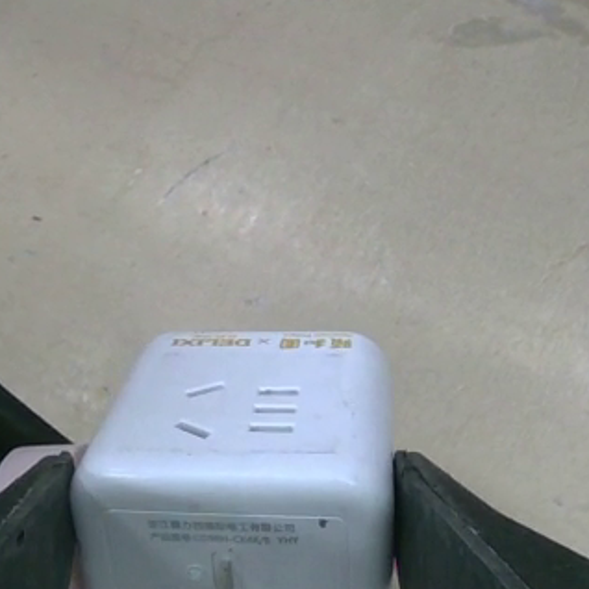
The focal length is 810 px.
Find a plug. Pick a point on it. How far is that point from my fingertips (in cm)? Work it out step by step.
Where the fingertips would meet: at (236, 471), depth ≈ 14.8 cm
Plug: at (234, 482), depth ≈ 13.2 cm
Forward = object depth − fingertip depth = 13.2 − 14.8 = -1.6 cm
Right of the fingertips ≈ 0.0 cm
Down from the fingertips ≈ -0.1 cm
Distance = √(forward² + right² + down²) = √((-1.6)² + 0.0² + (-0.1)²) = 1.6 cm
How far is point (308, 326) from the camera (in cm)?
27.5
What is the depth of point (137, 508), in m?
0.135
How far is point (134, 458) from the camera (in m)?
0.139
